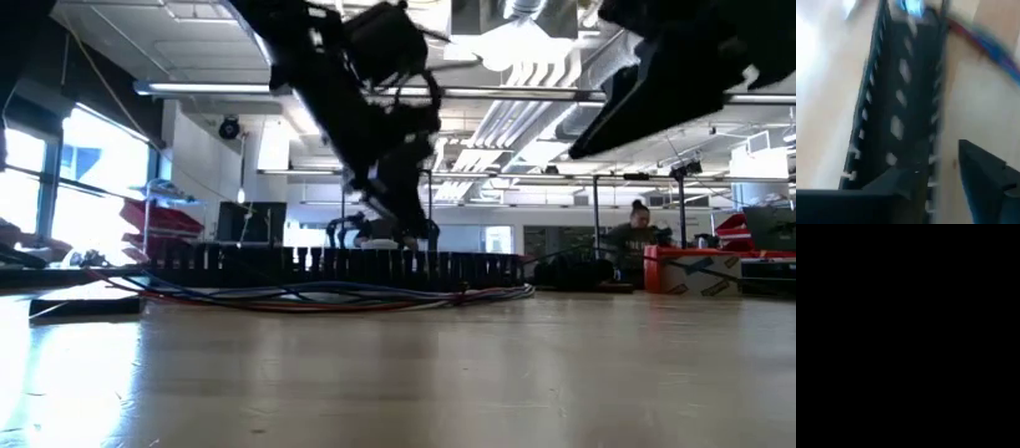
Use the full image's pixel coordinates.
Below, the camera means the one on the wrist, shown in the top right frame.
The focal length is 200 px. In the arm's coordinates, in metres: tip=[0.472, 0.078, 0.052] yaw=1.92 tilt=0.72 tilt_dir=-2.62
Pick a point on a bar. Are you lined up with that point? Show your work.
Bar: pixel (904, 93)
Going straight down, the gripper lands at: (946, 160)
Error right in the image ≈ -0.032 m
Error up in the image ≈ 0.053 m
Image right, in the arm's axes = (cos(yaw), sin(yaw)) = (cos(1.92), sin(1.92)) = (-0.342, 0.940)
Image up, in the arm's axes = (-sin(yaw), cos(yaw)) = (-0.940, -0.342)
Move = error right × image right + error up × image up = -0.032 × (-0.342, 0.940) + 0.053 × (-0.940, -0.342) = (-0.039, -0.048) m
Goal = tip + move = (0.472, 0.078) + (-0.039, -0.048) = (0.433, 0.030) m
Distance to move = √((-0.039)² + (-0.048)²) = 0.062 m
Lined up (within 0.02 m)? 0.062 ≥ 0.02, so no
